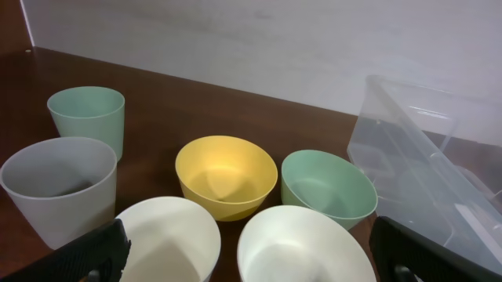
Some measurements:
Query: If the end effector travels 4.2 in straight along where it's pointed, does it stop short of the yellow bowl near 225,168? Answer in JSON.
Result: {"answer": true}
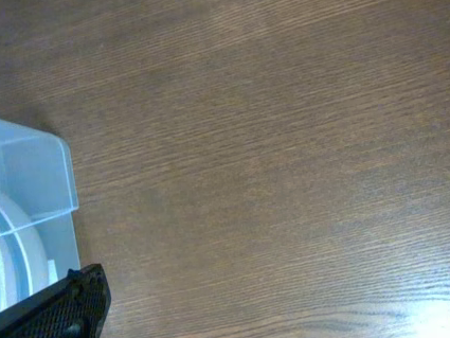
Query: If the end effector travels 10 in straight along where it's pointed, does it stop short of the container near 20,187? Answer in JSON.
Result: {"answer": false}
